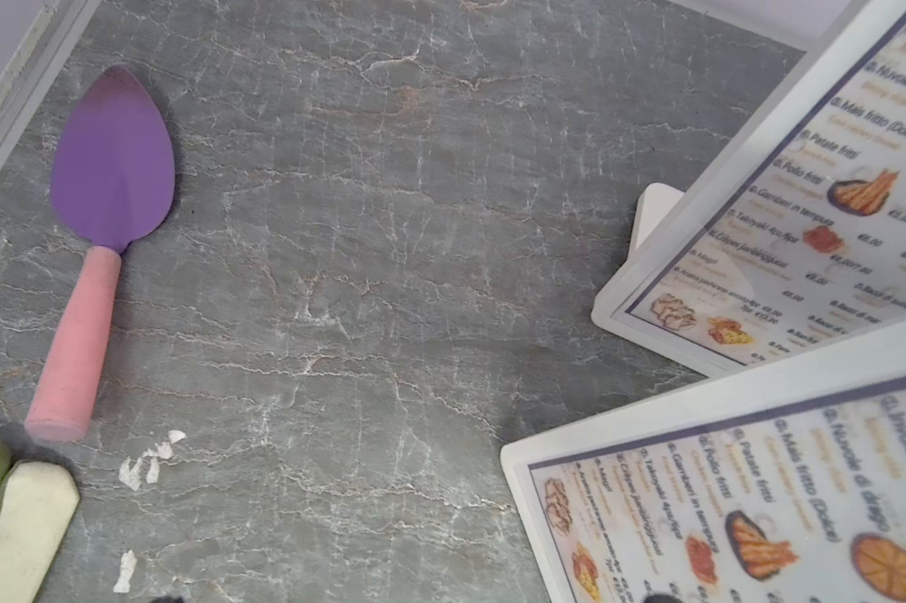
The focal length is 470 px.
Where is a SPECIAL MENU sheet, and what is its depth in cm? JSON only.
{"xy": [849, 525], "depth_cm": 12.9}
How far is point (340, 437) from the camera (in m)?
0.268
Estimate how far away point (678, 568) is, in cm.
18.1
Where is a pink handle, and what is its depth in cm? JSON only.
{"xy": [69, 377], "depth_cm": 23.1}
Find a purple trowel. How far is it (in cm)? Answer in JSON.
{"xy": [111, 182], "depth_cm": 28.3}
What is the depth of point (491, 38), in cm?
34.0
